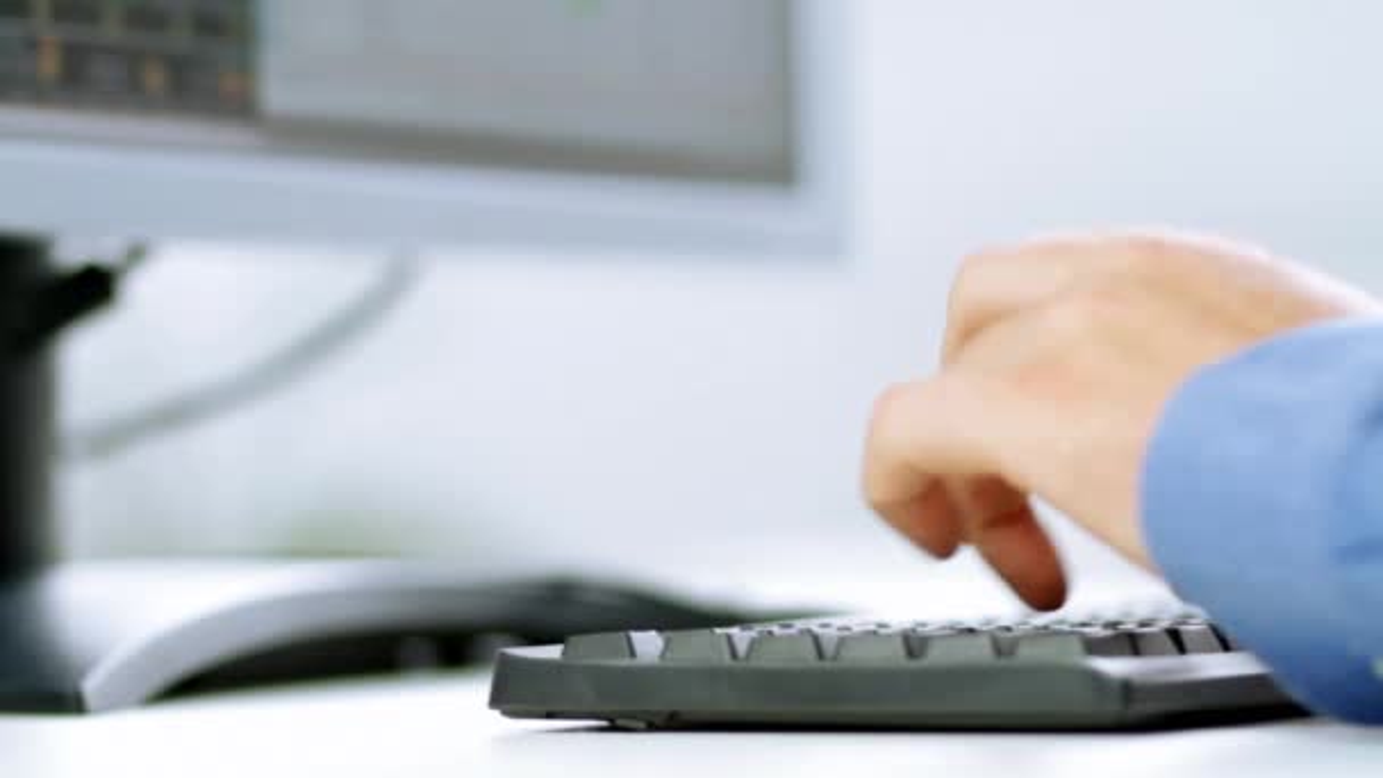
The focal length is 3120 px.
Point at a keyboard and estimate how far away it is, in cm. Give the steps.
Position in the image: (901, 674)
Opposite edges: (492, 688), (1263, 674)
Apparent span = sqrt((1263 - 492)^2 + (688 - 674)^2) = 771 px
True span: about 16.5 cm
Depth = focal length * true span / apparent span = 3120 * 16.5 / 771 = 66.8 cm
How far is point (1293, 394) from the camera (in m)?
0.637
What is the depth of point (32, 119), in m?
0.938
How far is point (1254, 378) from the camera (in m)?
0.649
